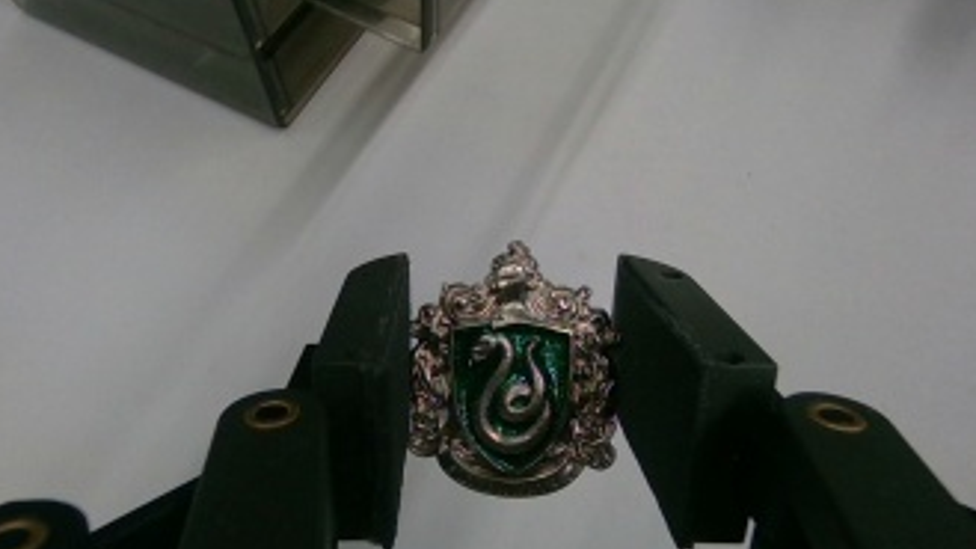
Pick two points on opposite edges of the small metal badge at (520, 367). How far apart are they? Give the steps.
Actual size ≈ 2.7 cm
Opposite edges: (413, 367), (606, 367)
Apparent size = 606 − 413 = 193 px
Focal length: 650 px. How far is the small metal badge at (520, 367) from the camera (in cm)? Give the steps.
Distance from the camera = focal length × actual size ÷ apparent size = 650 × 2.7 ÷ 193 = 9.1 cm
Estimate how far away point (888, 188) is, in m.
0.237
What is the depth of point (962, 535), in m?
0.052
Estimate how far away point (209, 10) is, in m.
0.196
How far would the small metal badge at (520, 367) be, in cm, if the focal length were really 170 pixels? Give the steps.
Distance from the camera = focal length × actual size ÷ apparent size = 170 × 2.7 ÷ 193 = 2.4 cm
